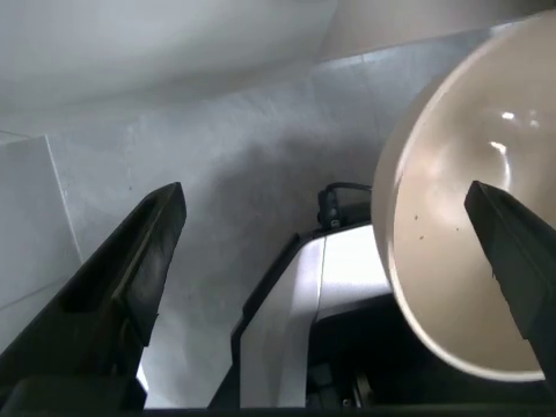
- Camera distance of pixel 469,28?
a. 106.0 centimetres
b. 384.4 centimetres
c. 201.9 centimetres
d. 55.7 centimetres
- d
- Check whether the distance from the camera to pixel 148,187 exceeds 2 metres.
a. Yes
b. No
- b
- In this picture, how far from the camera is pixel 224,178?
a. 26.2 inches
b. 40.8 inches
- a
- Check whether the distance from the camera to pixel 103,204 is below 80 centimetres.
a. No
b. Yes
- b
